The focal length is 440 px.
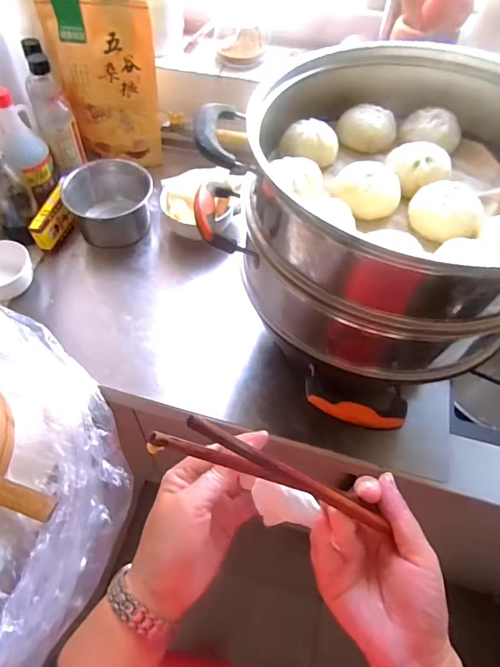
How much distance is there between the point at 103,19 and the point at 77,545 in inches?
30.92

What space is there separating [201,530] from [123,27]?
783 mm

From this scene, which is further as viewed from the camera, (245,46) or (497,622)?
(497,622)

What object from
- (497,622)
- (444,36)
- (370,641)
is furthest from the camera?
(497,622)

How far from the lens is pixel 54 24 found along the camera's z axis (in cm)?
71.6

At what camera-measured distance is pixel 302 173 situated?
44.2 cm

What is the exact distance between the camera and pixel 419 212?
44.1 centimetres

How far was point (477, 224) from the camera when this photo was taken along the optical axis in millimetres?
421

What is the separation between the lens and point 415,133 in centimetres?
50.7

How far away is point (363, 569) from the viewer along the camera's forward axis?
0.31 meters

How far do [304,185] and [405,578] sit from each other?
342mm

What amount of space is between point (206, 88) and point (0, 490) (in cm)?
98.9

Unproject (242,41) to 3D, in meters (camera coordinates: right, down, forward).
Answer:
(-0.015, -0.541, 0.808)

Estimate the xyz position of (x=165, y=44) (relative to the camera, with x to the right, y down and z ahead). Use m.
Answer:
(-0.167, -0.565, 0.838)

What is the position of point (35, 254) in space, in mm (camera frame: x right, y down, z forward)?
(-384, -140, 748)

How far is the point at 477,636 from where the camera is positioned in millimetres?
1146

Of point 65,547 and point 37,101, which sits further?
point 37,101

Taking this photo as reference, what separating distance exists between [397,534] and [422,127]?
1.393ft

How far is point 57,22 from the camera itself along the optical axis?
71.1 centimetres

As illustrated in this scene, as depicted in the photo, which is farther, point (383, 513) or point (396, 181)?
point (396, 181)

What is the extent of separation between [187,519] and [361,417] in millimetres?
201

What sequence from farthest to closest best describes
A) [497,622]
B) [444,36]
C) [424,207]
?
[497,622], [444,36], [424,207]

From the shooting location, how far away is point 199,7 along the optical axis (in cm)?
83.0
